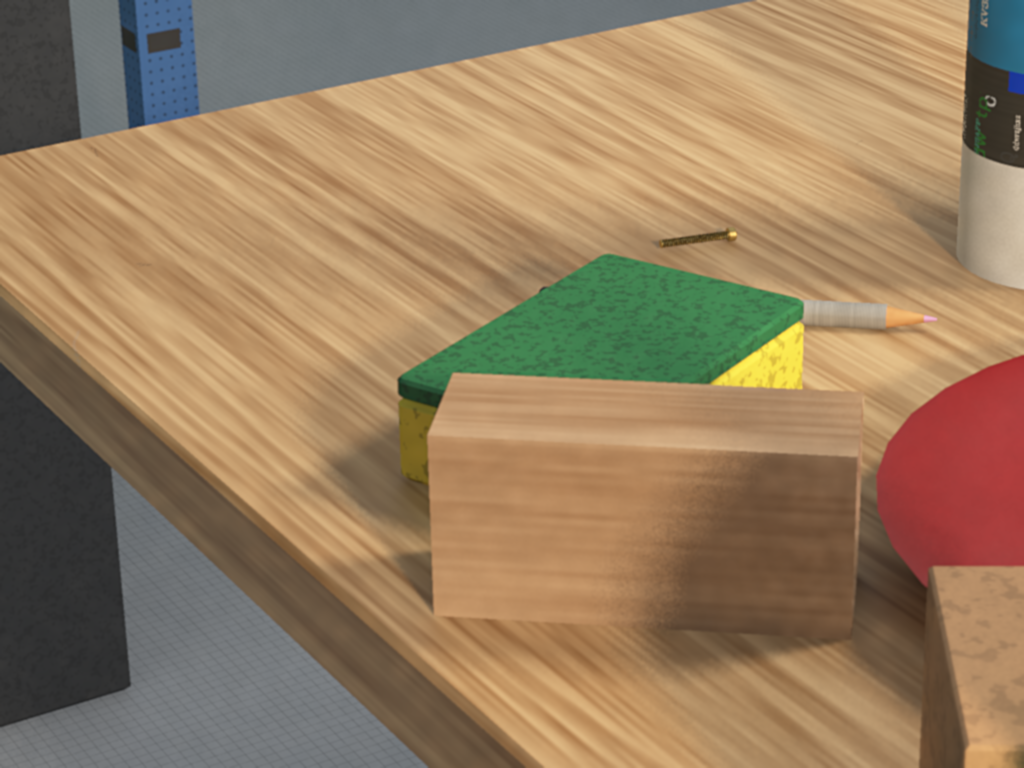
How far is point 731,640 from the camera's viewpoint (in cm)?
68.8

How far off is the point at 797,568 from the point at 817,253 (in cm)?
24.9

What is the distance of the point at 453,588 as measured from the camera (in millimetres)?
698

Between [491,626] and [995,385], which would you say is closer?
[491,626]

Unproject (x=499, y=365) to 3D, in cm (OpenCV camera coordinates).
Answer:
(-0.3, -0.5, 76.3)

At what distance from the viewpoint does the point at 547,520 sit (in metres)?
0.686

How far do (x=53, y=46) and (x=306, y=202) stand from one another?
32.84 inches

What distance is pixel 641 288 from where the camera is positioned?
0.810 m

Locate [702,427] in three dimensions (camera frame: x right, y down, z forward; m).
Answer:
(0.046, 0.011, 0.682)

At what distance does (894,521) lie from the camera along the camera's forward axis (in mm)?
702

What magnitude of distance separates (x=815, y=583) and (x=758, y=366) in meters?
0.115

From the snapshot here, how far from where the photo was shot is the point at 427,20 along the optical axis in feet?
10.971

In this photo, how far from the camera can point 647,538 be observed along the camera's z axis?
684mm

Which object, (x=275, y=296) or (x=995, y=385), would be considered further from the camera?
(x=275, y=296)

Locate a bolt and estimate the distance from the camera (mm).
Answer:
(700, 238), 918 mm

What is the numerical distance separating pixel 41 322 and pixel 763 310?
23.3 cm

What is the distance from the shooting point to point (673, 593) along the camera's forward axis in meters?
0.689

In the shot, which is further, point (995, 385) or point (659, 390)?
point (995, 385)
